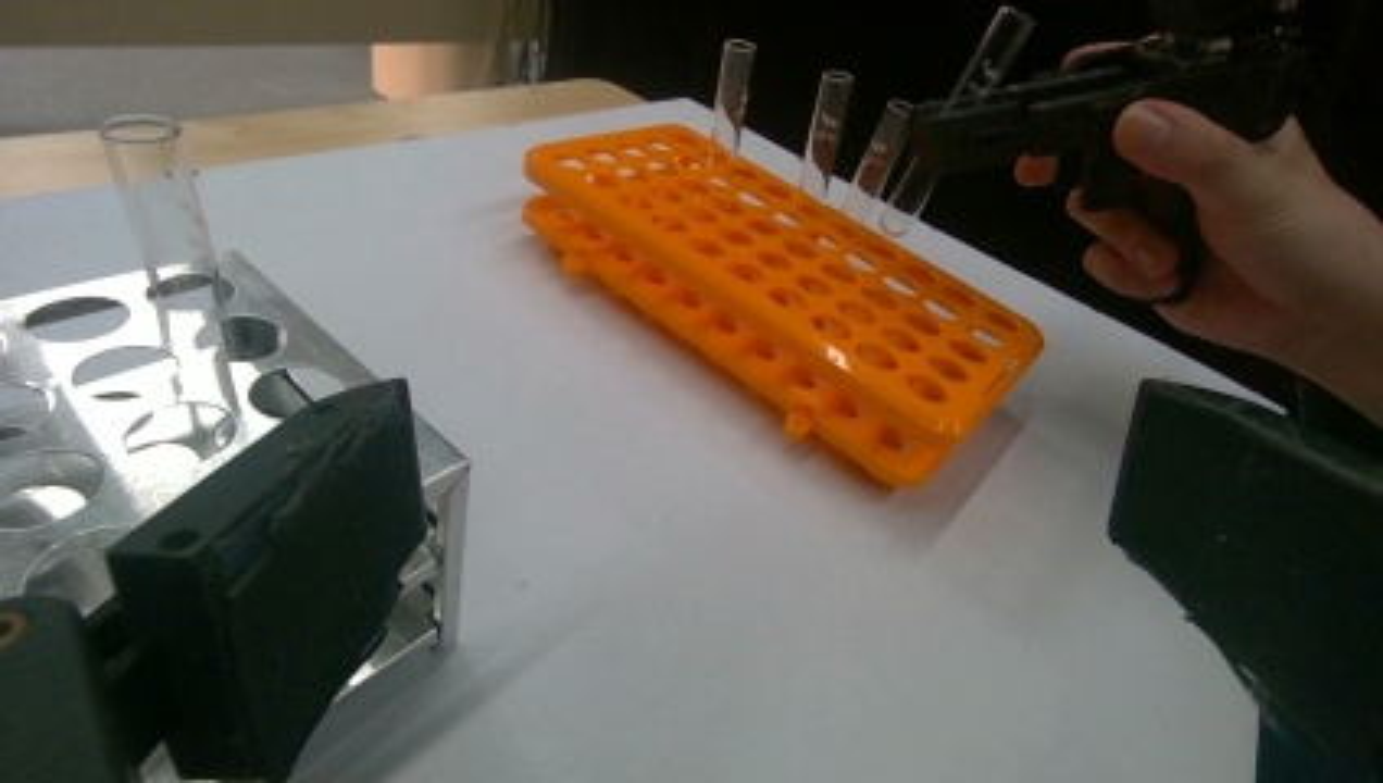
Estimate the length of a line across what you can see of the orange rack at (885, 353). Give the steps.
True size ≈ 23.9 cm
Opposite edges: (525, 160), (982, 419)
Size in pixels = √((982 − 525)² + (419 − 160)²) = 525 px
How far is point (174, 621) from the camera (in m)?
0.056
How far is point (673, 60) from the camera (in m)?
1.370
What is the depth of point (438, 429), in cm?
26.1
